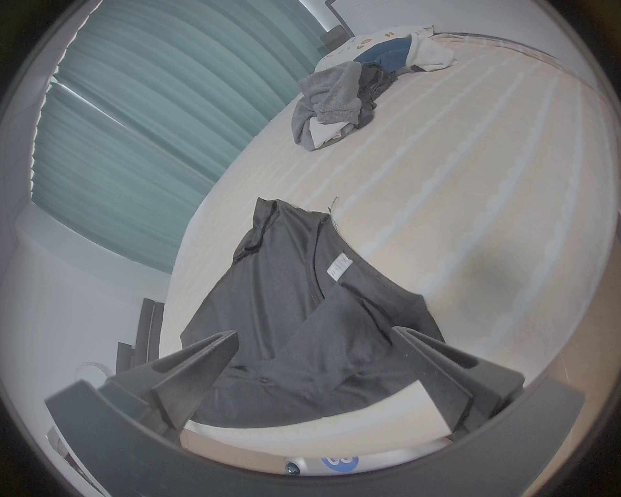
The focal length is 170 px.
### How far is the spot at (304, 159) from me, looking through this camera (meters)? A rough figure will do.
0.39

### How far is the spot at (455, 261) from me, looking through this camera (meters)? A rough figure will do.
0.13

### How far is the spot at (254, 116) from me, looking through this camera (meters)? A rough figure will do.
1.10

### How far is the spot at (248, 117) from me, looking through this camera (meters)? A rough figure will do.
1.09

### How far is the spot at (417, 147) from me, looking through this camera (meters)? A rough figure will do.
0.20

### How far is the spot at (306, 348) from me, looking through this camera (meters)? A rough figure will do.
0.17

